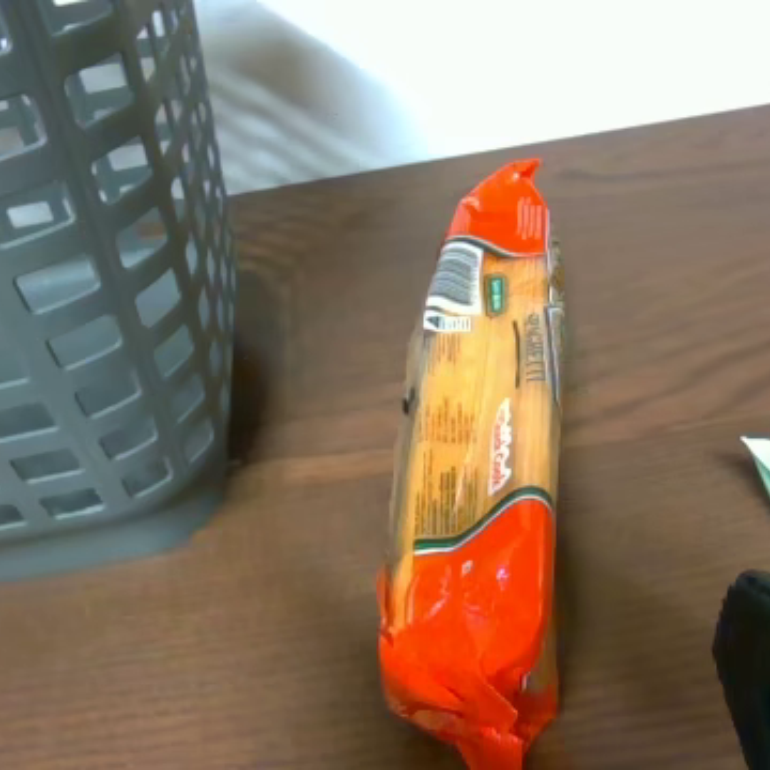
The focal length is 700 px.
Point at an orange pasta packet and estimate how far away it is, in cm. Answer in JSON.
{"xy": [467, 578], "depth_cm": 20.1}
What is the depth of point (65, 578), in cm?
29.9
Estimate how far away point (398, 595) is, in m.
0.215
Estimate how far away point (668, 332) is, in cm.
36.2
